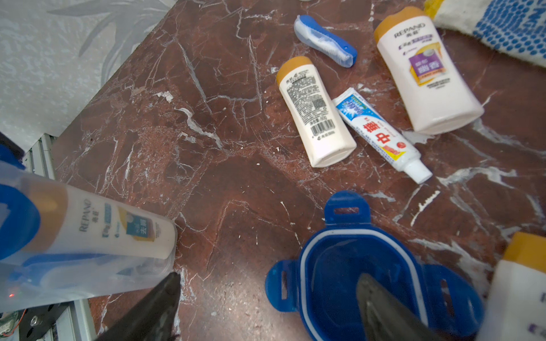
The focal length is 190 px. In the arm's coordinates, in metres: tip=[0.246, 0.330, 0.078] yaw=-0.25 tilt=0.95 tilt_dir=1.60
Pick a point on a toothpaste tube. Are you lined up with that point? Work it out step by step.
Toothpaste tube: pixel (380, 135)
Spot straight below the gripper: (297, 276)
Offset right in the image: about 0.076 m
Offset up in the image: about 0.097 m
Image right, in the arm's axes = (cos(yaw), sin(yaw)) = (cos(-0.25), sin(-0.25)) = (0.969, -0.247)
Image up, in the arm's axes = (-sin(yaw), cos(yaw)) = (0.247, 0.969)
Move = offset right * image right + offset up * image up = 0.076 * (0.969, -0.247) + 0.097 * (0.247, 0.969) = (0.098, 0.075) m
Target = tip + move = (0.246, 0.330) + (0.098, 0.075) = (0.344, 0.405) m
Distance to move = sqrt(0.098^2 + 0.075^2) = 0.123 m
Lined up (within 0.02 m)? 0.123 >= 0.02, so no
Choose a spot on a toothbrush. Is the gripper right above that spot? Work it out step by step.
Toothbrush: pixel (324, 41)
Spot straight below the gripper: (297, 276)
Offset right in the image: about 0.048 m
Offset up in the image: about 0.222 m
Image right, in the arm's axes = (cos(yaw), sin(yaw)) = (cos(-0.25), sin(-0.25)) = (0.969, -0.247)
Image up, in the arm's axes = (-sin(yaw), cos(yaw)) = (0.247, 0.969)
Move = offset right * image right + offset up * image up = 0.048 * (0.969, -0.247) + 0.222 * (0.247, 0.969) = (0.101, 0.203) m
Target = tip + move = (0.246, 0.330) + (0.101, 0.203) = (0.347, 0.533) m
Distance to move = sqrt(0.101^2 + 0.203^2) = 0.227 m
Lined up (within 0.02 m)? 0.227 >= 0.02, so no
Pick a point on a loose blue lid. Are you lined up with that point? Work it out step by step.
Loose blue lid: pixel (355, 266)
Spot straight below the gripper: (297, 276)
Offset right in the image: about 0.042 m
Offset up in the image: about 0.008 m
Image right, in the arm's axes = (cos(yaw), sin(yaw)) = (cos(-0.25), sin(-0.25)) = (0.969, -0.247)
Image up, in the arm's axes = (-sin(yaw), cos(yaw)) = (0.247, 0.969)
Move = offset right * image right + offset up * image up = 0.042 * (0.969, -0.247) + 0.008 * (0.247, 0.969) = (0.043, -0.003) m
Target = tip + move = (0.246, 0.330) + (0.043, -0.003) = (0.289, 0.327) m
Distance to move = sqrt(0.043^2 + (-0.003)^2) = 0.043 m
Lined up (within 0.02 m)? 0.043 >= 0.02, so no
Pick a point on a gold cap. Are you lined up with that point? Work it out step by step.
Gold cap: pixel (44, 217)
Spot straight below the gripper: (297, 276)
Offset right in the image: about -0.121 m
Offset up in the image: about 0.030 m
Image right, in the arm's axes = (cos(yaw), sin(yaw)) = (cos(-0.25), sin(-0.25)) = (0.969, -0.247)
Image up, in the arm's axes = (-sin(yaw), cos(yaw)) = (0.247, 0.969)
Move = offset right * image right + offset up * image up = -0.121 * (0.969, -0.247) + 0.030 * (0.247, 0.969) = (-0.110, 0.059) m
Target = tip + move = (0.246, 0.330) + (-0.110, 0.059) = (0.136, 0.389) m
Distance to move = sqrt((-0.110)^2 + 0.059^2) = 0.125 m
Lined up (within 0.02 m)? 0.125 >= 0.02, so no
